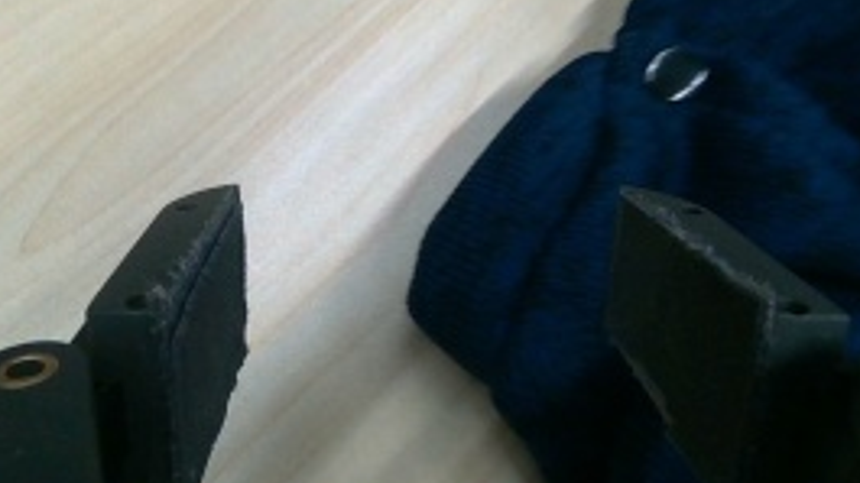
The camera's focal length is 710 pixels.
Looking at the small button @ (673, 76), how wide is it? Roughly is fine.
1 centimeter

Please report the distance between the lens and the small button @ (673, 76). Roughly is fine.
16 centimeters

